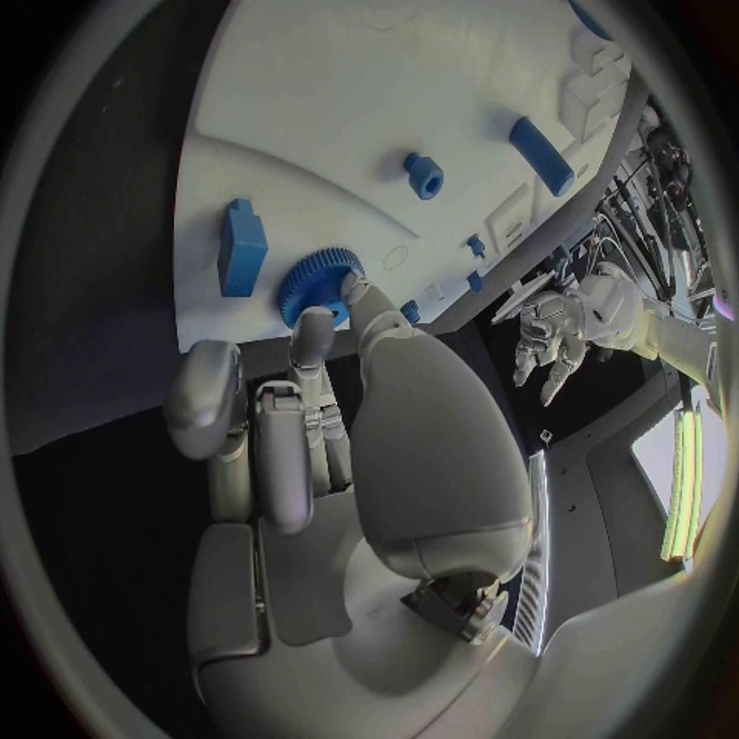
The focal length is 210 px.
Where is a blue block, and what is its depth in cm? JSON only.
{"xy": [239, 248], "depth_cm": 5.4}
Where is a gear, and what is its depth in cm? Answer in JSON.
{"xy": [314, 287], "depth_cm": 11.2}
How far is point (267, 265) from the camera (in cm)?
9.6
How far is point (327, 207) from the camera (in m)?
0.09
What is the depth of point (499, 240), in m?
0.19
